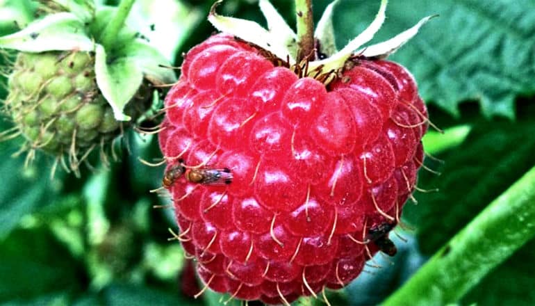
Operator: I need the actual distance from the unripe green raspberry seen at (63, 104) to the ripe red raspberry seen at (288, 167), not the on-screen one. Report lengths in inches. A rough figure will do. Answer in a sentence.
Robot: My estimate is 1 inch.
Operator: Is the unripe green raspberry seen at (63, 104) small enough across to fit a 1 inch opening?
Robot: Yes.
